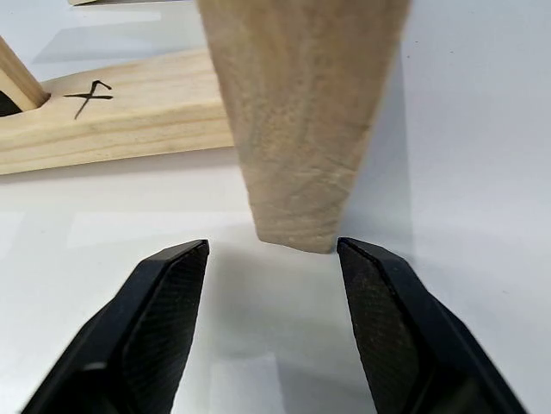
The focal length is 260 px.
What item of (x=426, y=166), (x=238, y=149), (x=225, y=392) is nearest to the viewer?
(x=238, y=149)

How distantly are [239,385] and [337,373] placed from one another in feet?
0.101

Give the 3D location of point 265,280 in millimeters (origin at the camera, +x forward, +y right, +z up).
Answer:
(97, -4, -20)

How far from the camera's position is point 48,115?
10.3cm

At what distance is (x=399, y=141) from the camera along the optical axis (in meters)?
0.114

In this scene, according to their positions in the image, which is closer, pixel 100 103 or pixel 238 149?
pixel 238 149

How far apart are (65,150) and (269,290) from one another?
104 mm

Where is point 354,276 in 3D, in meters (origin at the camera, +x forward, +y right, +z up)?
(0.080, 0.024, -0.016)

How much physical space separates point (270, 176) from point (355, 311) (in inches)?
1.92

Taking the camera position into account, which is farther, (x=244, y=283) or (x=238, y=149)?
(x=244, y=283)

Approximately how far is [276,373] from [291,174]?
63 mm

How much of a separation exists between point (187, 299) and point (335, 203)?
0.168 ft

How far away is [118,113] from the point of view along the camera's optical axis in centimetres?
9.8

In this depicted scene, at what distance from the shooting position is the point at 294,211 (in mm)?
78

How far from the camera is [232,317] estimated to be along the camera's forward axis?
92 mm

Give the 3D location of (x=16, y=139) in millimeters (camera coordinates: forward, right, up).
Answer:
(105, -105, 35)

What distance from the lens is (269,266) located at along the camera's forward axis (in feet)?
0.326

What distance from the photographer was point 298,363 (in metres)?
0.084

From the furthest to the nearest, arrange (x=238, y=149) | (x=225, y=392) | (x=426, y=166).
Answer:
(x=426, y=166) → (x=225, y=392) → (x=238, y=149)

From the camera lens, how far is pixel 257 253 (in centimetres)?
10.2

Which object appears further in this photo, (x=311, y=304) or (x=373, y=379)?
(x=311, y=304)

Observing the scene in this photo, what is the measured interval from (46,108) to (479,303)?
0.581 feet

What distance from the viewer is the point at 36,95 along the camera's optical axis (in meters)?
0.104
